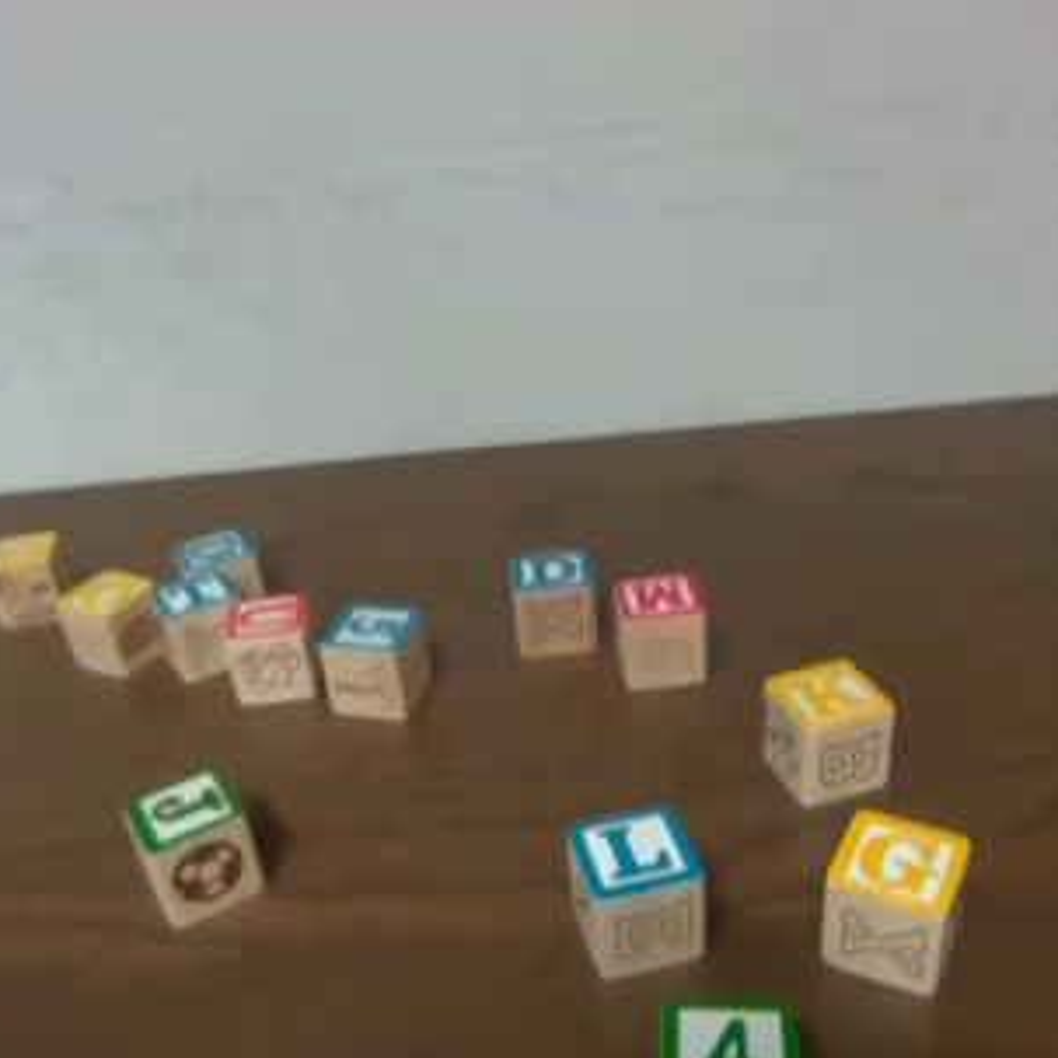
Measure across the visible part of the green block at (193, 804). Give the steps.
Physical size ≈ 3.1 cm
Edge pixels: (134, 832), (232, 786)
Size in pixels = √((232 - 134)² + (832 - 786)²) = 108 px
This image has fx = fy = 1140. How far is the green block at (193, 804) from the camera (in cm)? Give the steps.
Depth = focal length × physical size / size in pixels = 1140 × 3.1 / 108 = 32.7 cm
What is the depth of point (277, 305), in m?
0.585
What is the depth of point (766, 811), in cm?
35.5
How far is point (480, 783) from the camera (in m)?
0.380
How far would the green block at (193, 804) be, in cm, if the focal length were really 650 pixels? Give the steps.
Depth = focal length × physical size / size in pixels = 650 × 3.1 / 108 = 18.7 cm
